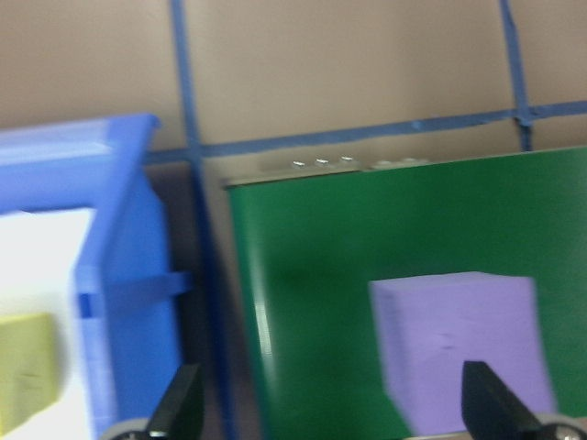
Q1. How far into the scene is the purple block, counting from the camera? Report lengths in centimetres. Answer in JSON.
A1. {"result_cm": 21.1}

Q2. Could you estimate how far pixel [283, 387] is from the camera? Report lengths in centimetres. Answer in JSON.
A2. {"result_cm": 23.3}

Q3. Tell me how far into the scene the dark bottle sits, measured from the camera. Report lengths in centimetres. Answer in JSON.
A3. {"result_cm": null}

